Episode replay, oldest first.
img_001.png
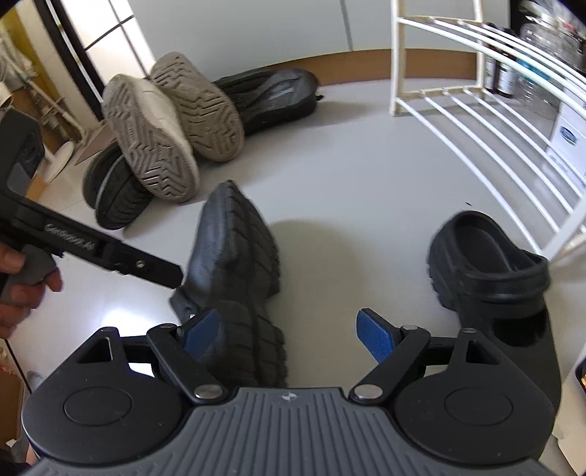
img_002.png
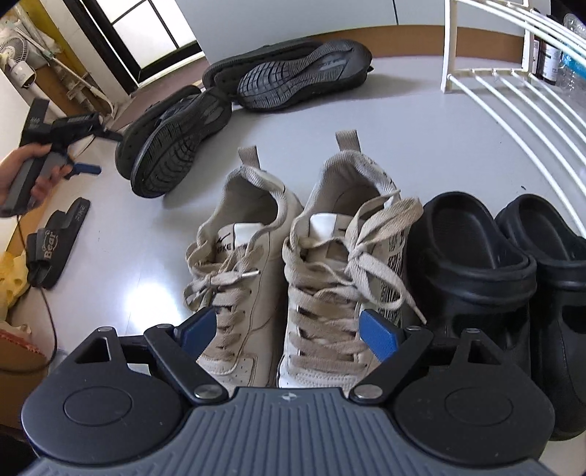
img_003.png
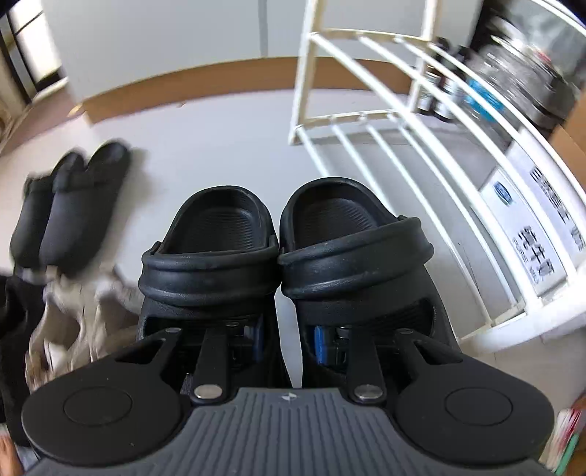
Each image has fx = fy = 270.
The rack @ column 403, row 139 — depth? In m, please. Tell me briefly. Roughly 0.483m from the viewpoint.
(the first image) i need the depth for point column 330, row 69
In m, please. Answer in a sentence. I'd estimate 0.583m.
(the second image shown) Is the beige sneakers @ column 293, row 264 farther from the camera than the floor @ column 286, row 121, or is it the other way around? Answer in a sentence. It would be the floor.
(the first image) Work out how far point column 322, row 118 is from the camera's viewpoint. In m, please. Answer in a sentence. Point column 322, row 118 sits about 0.526m away.
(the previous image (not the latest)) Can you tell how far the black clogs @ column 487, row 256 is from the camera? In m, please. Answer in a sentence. The black clogs @ column 487, row 256 sit about 0.210m away.
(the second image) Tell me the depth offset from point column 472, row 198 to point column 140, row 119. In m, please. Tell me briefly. 0.264m farther.
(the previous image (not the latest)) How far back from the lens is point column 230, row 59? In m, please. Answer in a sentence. Its depth is about 0.500m.
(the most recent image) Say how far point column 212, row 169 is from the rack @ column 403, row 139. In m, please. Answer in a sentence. My estimate is 0.373m.
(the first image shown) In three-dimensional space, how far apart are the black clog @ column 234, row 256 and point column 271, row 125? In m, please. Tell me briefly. 0.402m or so.
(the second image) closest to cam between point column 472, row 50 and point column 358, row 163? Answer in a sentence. Point column 358, row 163 is the nearer one.
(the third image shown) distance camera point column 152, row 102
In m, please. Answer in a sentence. That's 0.533m.
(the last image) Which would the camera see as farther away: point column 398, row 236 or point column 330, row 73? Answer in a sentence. That's point column 330, row 73.
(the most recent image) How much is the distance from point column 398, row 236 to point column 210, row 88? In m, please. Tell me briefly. 0.611m
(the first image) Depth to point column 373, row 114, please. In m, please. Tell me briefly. Depth: 0.499m.
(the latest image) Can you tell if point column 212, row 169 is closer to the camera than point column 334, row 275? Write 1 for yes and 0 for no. 0
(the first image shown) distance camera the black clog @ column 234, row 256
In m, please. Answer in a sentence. The depth is 0.243m.
